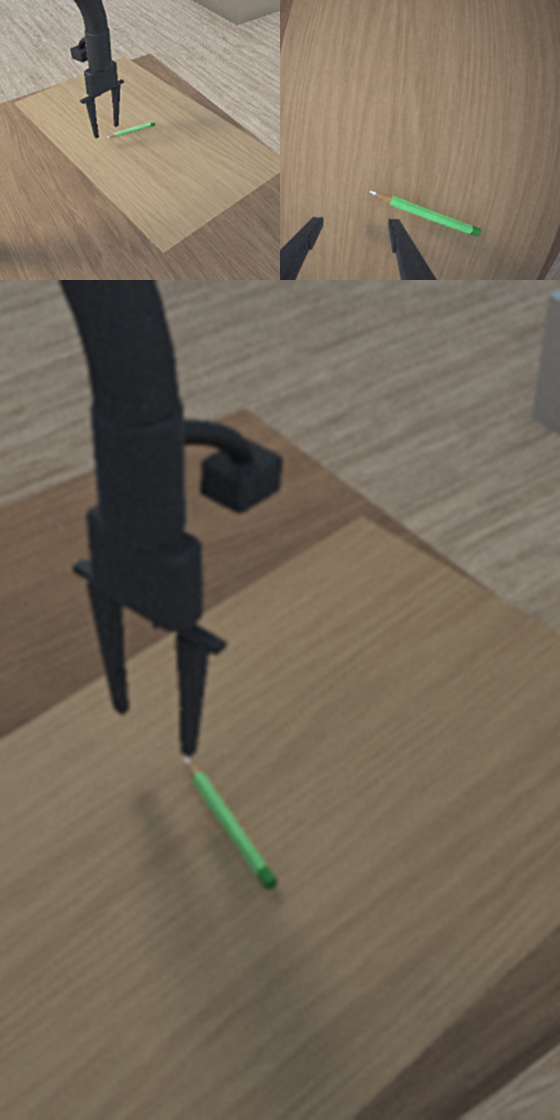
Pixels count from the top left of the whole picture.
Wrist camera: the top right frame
**Estimate how far from the lens the surface at (481, 222) is. Reply in plain English.**
From the lens, the surface at (481, 222) is about 8.0 inches away.

**Report the depth value at the surface at (473, 43). Reply in plain English.**
The distance from the camera to the surface at (473, 43) is 7.5 inches.

**How distant is the pencil at pixel (428, 214) from the surface at (401, 106)? Reply in plain English.**
In the real scene, the surface at (401, 106) and the pencil at pixel (428, 214) are separated by 3.8 inches, point to point.

